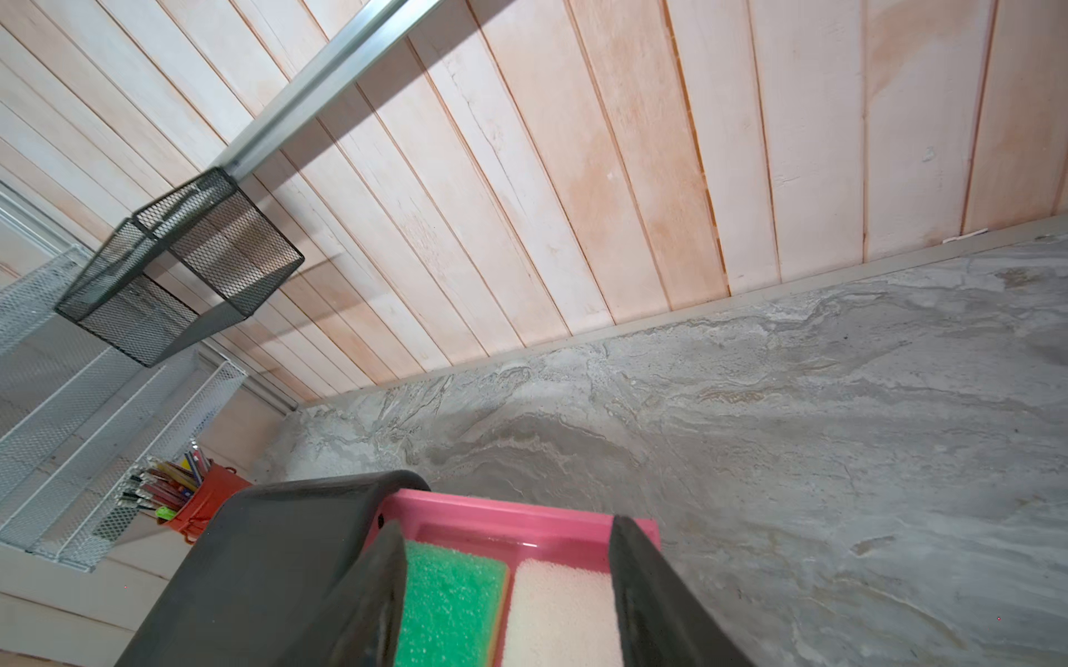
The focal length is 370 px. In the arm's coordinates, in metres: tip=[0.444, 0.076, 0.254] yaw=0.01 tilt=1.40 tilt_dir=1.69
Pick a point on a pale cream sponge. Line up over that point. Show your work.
Pale cream sponge: pixel (561, 613)
Going straight down, the gripper lands: below the image
Gap right in the image ≈ -0.044 m
Gap up in the image ≈ 0.022 m
Image right, in the arm's axes = (cos(yaw), sin(yaw)) = (cos(0.01), sin(0.01)) = (1.000, 0.010)
Image up, in the arm's axes = (-sin(yaw), cos(yaw)) = (-0.010, 1.000)
Move = gap right × image right + gap up × image up = -0.044 × (1.000, 0.010) + 0.022 × (-0.010, 1.000) = (-0.044, 0.022) m
Target = tip + move = (0.444, 0.076) + (-0.044, 0.022) = (0.400, 0.098) m
Distance to move = √((-0.044)² + 0.022²) = 0.049 m
Lined up to begin with (within 0.02 m)? 0.049 ≥ 0.02, so no
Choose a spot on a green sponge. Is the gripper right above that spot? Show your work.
Green sponge: pixel (451, 601)
Going straight down, the gripper lands: below the image
Gap right in the image ≈ -0.103 m
Gap up in the image ≈ 0.033 m
Image right, in the arm's axes = (cos(yaw), sin(yaw)) = (cos(0.01), sin(0.01)) = (1.000, 0.010)
Image up, in the arm's axes = (-sin(yaw), cos(yaw)) = (-0.010, 1.000)
Move = gap right × image right + gap up × image up = -0.103 × (1.000, 0.010) + 0.033 × (-0.010, 1.000) = (-0.103, 0.032) m
Target = tip + move = (0.444, 0.076) + (-0.103, 0.032) = (0.341, 0.108) m
Distance to move = √((-0.103)² + 0.032²) = 0.108 m
Lined up (within 0.02 m)? 0.108 ≥ 0.02, so no
